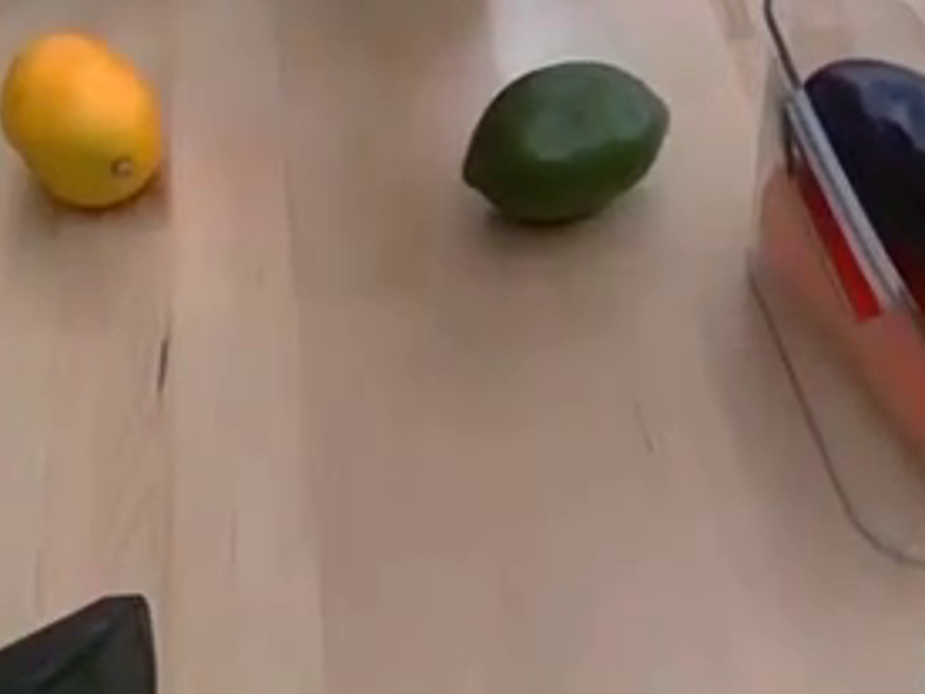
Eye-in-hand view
**From the camera's view, to reach the dark green fruit near (574, 122), which way must the yellow fruit near (75, 102) travel horizontally? Answer in JSON.**
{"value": "right"}

**Given a 30 millimeters finger opening, is the yellow fruit near (75, 102) too wide? Answer in JSON.**
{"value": true}

**The gripper's maximum opening is 200 millimeters. Is the dark green fruit near (574, 122) narrow enough to go between the fingers? Answer in JSON.**
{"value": true}

